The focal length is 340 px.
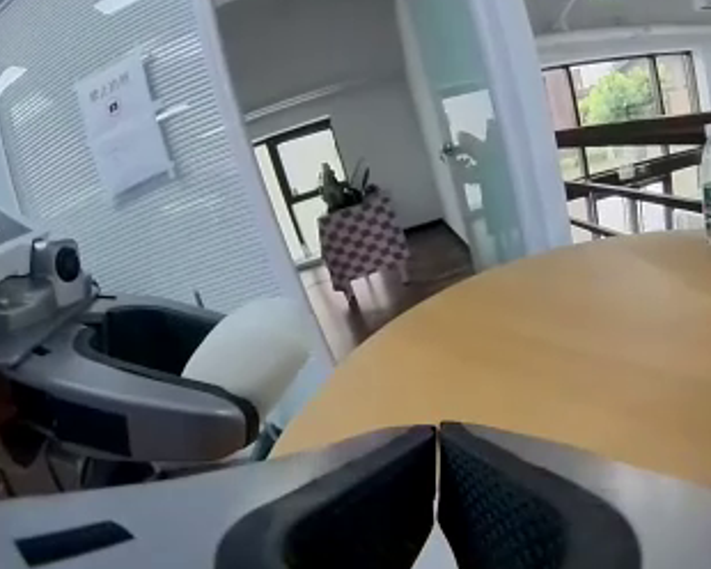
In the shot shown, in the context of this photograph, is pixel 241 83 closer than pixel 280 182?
Yes

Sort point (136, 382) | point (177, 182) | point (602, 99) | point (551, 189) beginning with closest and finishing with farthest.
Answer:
point (136, 382) → point (551, 189) → point (177, 182) → point (602, 99)

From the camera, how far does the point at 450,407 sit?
0.394m

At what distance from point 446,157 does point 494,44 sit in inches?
37.91

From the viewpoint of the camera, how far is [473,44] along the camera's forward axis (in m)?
1.031

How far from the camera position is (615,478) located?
0.190 ft

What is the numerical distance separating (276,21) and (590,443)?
4.518m

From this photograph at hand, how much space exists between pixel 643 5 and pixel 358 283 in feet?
17.438

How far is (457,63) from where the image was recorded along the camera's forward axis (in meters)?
1.263

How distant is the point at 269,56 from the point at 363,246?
8.424 ft

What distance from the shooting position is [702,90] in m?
3.193

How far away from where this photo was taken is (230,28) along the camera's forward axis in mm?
3378

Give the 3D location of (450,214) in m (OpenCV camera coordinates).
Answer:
(0.983, -0.736, 3.476)

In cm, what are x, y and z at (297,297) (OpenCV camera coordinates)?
(-21.9, 4.7, 132.2)

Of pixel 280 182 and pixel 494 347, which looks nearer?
pixel 494 347

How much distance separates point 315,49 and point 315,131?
3.202 ft

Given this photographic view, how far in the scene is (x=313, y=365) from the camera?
55.38 inches

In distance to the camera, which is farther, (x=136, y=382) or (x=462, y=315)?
(x=462, y=315)

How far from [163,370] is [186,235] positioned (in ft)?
3.937

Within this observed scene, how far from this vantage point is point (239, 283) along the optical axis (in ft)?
4.322

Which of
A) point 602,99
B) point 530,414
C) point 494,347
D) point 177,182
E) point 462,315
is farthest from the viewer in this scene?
point 602,99

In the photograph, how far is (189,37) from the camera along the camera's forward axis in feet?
3.384

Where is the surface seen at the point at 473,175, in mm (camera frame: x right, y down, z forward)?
(565, -537, 1566)
